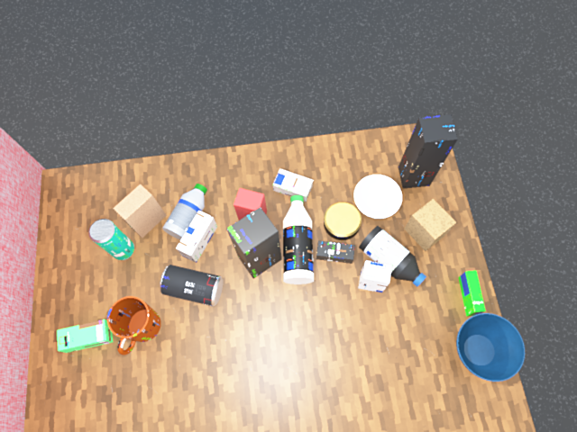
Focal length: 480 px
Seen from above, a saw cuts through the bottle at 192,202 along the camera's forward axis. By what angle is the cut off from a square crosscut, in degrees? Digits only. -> 65
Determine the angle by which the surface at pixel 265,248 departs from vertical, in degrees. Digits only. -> 0
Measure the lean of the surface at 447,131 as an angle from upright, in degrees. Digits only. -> 90
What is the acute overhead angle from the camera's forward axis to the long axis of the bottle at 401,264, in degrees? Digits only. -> 43
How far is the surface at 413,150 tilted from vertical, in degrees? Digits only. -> 0
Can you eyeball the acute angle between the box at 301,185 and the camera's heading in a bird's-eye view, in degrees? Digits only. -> 65
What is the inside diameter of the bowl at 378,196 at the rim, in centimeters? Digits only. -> 11
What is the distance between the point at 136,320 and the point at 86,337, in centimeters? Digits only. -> 10
